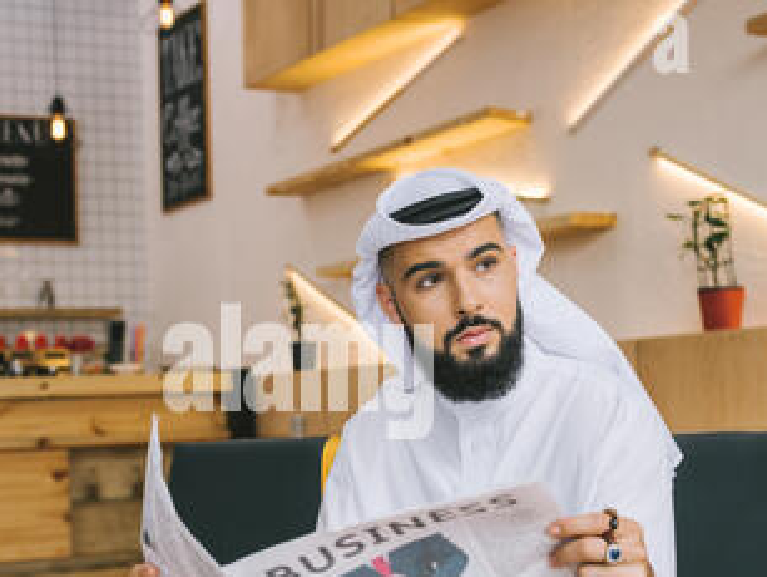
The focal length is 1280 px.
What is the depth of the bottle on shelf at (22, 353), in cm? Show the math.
Endpoints: (20, 332), (20, 376)
Physical size ≈ 21.0 cm
Apparent size = 376 - 332 = 44 px
Depth = focal length * physical size / apparent size = 1280 * 21.0 / 44 = 610.9 cm
